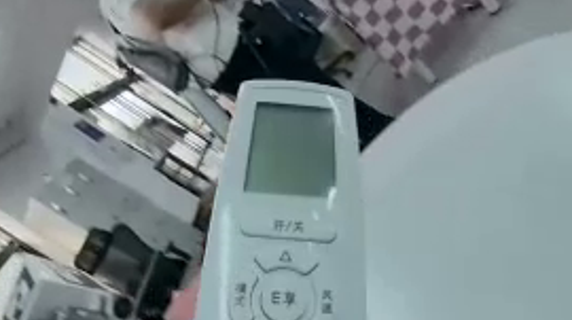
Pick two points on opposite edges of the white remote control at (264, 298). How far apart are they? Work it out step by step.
True span ≈ 5.1 cm
Opposite edges: (198, 297), (365, 302)
Apparent span = √((365 - 198)² + (302 - 297)²) = 167 px
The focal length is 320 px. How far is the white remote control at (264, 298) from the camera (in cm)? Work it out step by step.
Depth = focal length · true span / apparent span = 320 · 5.1 / 167 = 9.8 cm
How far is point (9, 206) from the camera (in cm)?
266.2
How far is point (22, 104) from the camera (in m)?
3.072
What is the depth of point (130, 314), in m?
0.236
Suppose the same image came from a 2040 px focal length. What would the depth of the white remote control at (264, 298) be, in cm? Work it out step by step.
Depth = focal length · true span / apparent span = 2040 · 5.1 / 167 = 62.3 cm
